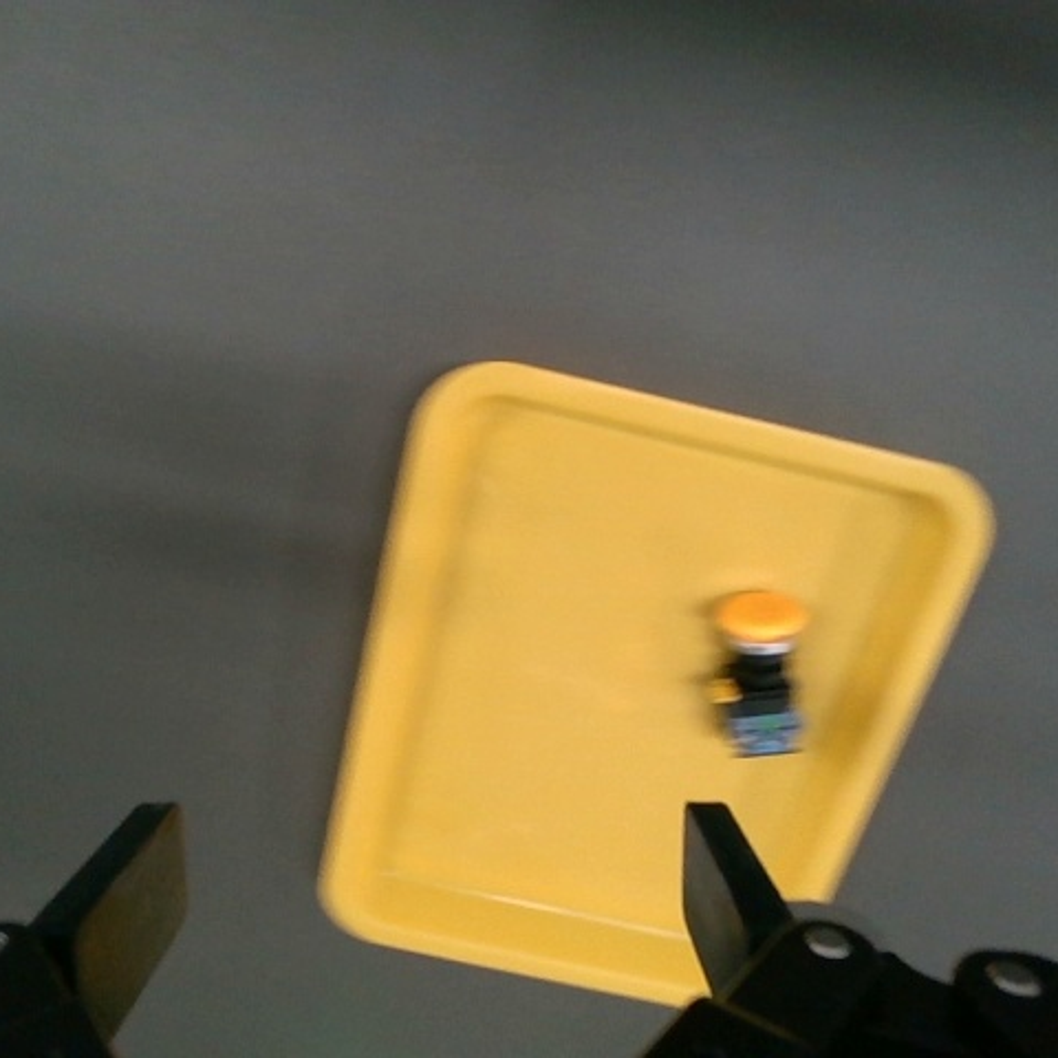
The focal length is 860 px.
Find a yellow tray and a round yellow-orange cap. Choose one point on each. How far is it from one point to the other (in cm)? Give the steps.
Yellow tray: at (534, 743), depth: about 46.0 cm
Round yellow-orange cap: at (768, 618), depth: about 40.4 cm
Offset in the image plane: about 13.0 cm
Depth offset = 46.0 - 40.4 = 5.6 cm
Total distance = sqrt(offset in the image plane^2 + depth offset^2) = sqrt(13.0^2 + 5.6^2) = 14.2 cm
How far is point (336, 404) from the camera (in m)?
0.407
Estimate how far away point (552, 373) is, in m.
0.372
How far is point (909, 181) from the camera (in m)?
0.363
